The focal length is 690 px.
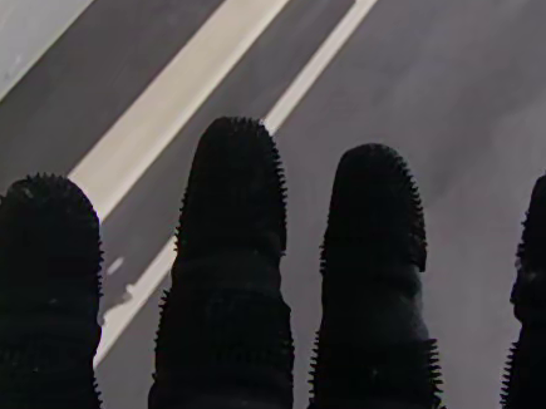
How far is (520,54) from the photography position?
64.0cm

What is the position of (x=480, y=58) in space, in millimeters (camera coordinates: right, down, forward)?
(198, -139, 628)

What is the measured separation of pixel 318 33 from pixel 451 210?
0.644 feet

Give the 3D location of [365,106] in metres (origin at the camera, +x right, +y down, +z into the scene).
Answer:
(0.083, -0.087, 0.594)

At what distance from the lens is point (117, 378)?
523 mm

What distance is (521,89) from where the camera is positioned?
0.636m

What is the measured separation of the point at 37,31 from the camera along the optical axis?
0.487 metres

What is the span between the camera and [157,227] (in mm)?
539

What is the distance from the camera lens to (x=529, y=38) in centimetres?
64.6

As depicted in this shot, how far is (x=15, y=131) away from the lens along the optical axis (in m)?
0.515

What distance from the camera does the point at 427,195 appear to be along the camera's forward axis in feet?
1.966

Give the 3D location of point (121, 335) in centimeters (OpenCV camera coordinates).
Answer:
(-10.7, 9.3, 52.6)

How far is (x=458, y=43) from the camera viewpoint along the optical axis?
624 mm
